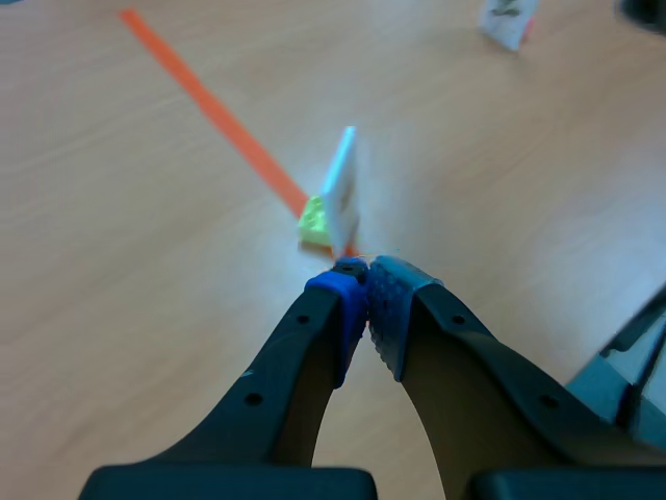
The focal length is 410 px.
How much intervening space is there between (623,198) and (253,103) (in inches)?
12.92

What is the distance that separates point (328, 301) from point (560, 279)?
26.3cm

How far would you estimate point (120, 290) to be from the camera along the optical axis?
0.983 ft

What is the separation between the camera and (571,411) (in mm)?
61

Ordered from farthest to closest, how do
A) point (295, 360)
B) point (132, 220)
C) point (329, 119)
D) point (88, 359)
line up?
point (329, 119) > point (132, 220) > point (88, 359) > point (295, 360)

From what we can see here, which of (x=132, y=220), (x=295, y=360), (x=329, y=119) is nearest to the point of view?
(x=295, y=360)

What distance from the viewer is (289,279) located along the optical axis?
0.302m

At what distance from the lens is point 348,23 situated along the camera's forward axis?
0.425 metres

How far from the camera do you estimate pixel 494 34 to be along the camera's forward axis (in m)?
0.411

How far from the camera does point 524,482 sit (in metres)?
0.043

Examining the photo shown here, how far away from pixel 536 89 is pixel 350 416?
339mm

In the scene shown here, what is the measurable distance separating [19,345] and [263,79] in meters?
0.298

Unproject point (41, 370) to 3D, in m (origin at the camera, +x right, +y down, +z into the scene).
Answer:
(-0.201, 0.077, 0.275)

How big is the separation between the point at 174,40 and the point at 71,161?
0.549 ft

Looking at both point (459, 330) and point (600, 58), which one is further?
point (600, 58)

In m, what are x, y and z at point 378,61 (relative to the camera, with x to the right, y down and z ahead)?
(0.041, -0.192, 0.399)

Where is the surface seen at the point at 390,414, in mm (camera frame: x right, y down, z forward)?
(35, 100, 261)

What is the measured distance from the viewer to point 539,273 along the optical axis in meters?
0.302

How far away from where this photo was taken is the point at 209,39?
1.367 feet

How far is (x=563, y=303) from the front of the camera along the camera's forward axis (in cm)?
29.2

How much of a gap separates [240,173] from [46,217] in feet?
0.524

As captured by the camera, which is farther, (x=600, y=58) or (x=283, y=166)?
(x=600, y=58)

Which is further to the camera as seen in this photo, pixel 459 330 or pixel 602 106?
pixel 602 106
